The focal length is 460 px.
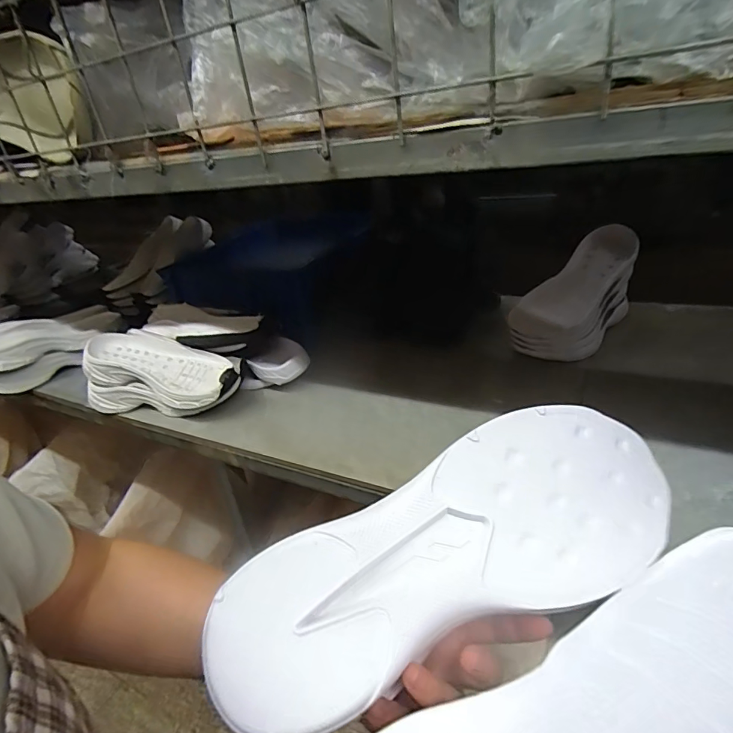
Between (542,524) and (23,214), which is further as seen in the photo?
(23,214)

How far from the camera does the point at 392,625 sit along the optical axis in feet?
0.785

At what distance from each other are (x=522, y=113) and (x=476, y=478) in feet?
0.797

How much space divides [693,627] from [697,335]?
2.323 feet

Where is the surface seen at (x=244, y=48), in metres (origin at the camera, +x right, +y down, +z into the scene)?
(-0.099, -0.260, 0.374)

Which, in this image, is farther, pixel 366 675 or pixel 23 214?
pixel 23 214

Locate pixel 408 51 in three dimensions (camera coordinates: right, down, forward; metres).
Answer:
(0.032, -0.240, 0.348)

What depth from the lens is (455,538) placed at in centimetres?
26.4

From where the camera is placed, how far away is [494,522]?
26.5 centimetres

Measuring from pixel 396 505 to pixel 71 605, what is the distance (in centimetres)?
23.0

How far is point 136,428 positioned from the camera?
2.610 feet

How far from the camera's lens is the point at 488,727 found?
0.679 ft

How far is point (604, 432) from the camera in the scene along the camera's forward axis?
0.296 m

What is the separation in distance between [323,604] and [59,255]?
176.3cm

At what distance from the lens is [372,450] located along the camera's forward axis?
62.9cm

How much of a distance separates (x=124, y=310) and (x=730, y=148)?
3.969ft

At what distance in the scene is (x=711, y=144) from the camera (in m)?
0.270

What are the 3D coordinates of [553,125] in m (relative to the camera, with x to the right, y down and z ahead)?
(0.122, -0.158, 0.299)

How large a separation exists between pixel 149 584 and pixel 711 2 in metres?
0.490

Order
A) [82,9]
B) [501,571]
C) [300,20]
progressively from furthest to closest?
[82,9], [300,20], [501,571]

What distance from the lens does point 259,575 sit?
9.79 inches

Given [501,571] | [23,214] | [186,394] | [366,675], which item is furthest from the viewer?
[23,214]

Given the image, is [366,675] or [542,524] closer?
[366,675]
